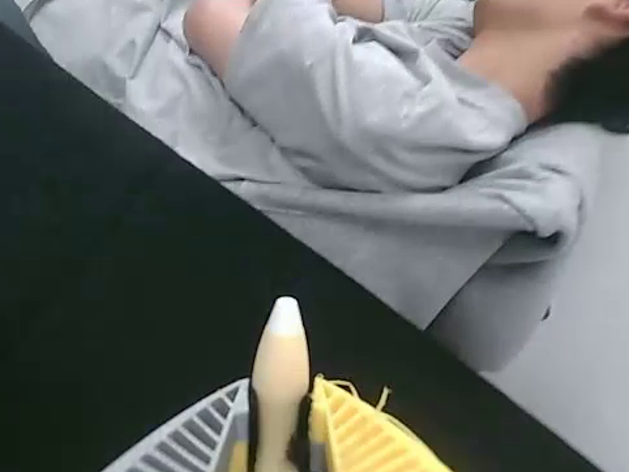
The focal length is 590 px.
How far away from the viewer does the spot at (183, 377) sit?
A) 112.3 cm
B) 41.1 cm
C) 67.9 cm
B
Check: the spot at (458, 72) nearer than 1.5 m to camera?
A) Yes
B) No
A
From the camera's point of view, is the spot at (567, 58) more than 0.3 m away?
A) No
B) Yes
B
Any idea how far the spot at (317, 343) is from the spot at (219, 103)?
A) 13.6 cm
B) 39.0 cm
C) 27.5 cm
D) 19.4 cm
C
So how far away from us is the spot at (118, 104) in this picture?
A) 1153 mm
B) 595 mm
B
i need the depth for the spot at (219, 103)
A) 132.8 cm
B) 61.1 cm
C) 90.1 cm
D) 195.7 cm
B
